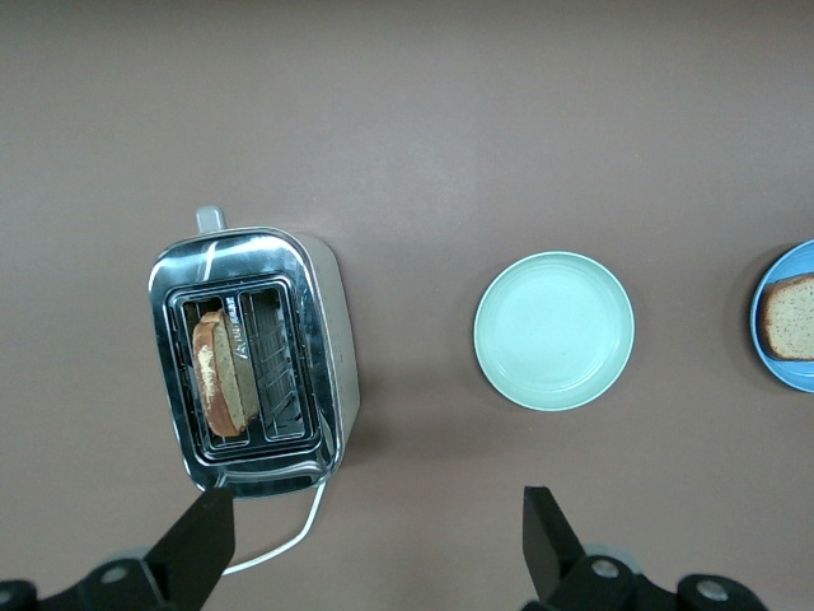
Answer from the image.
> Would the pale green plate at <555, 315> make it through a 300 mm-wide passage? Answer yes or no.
yes
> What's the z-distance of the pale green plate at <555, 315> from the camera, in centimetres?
61.7 cm
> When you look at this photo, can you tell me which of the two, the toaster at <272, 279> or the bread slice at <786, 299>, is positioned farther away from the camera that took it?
the bread slice
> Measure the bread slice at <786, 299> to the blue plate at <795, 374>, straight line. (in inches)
3.9 in
